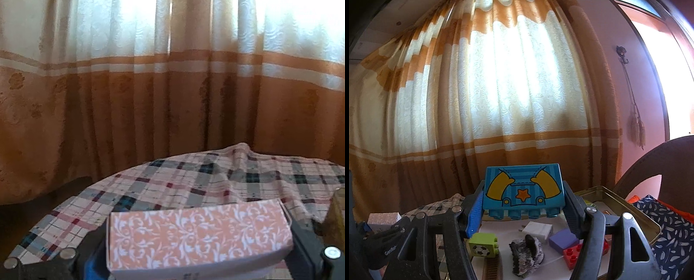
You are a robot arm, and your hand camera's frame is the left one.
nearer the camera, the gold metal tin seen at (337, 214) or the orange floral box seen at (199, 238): The orange floral box
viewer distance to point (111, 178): 0.319 meters
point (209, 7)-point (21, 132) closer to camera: Point (209, 7)
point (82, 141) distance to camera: 1.184 meters
